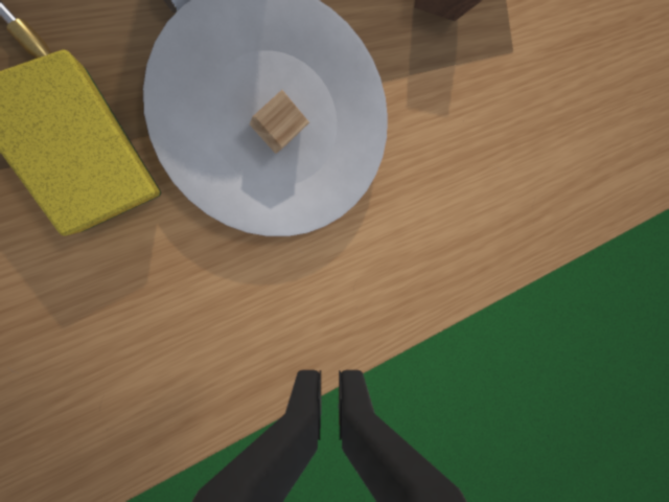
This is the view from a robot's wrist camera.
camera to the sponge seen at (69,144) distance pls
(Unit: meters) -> approx. 0.205 m
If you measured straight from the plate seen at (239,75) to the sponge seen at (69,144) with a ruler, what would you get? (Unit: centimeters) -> approx. 12.0 cm
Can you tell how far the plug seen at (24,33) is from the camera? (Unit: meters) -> approx. 0.205 m
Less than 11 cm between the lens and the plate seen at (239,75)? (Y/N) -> N
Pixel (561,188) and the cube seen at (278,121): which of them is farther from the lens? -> pixel (561,188)
